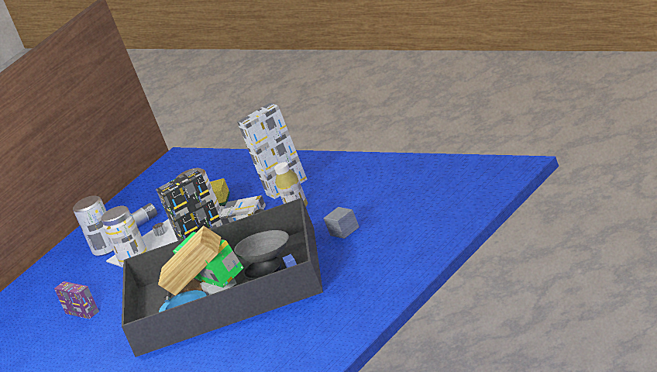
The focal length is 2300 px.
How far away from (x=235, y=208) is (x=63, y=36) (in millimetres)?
624

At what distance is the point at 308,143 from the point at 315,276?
268.5 cm

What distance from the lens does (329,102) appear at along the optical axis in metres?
7.454

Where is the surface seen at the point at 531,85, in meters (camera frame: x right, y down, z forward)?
(0.622, -0.307, 7.033)

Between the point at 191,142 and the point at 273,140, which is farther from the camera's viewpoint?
the point at 191,142

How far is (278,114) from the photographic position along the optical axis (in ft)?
16.384

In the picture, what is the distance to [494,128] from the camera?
6856 millimetres

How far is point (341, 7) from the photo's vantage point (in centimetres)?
770.4

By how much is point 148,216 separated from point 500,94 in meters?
2.147

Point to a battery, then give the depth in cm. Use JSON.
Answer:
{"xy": [144, 214], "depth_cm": 514.4}

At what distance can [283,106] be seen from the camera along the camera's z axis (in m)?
7.556

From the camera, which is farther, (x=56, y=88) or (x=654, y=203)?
(x=654, y=203)

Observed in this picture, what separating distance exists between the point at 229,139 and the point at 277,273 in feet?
9.662

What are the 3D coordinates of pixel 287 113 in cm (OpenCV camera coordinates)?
(-13.5, -23.6, 749.6)

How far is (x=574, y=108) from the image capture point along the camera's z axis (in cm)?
679.0

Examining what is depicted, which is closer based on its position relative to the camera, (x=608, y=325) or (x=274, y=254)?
(x=274, y=254)

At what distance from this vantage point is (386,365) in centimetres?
584.0

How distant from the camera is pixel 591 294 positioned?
579.8cm
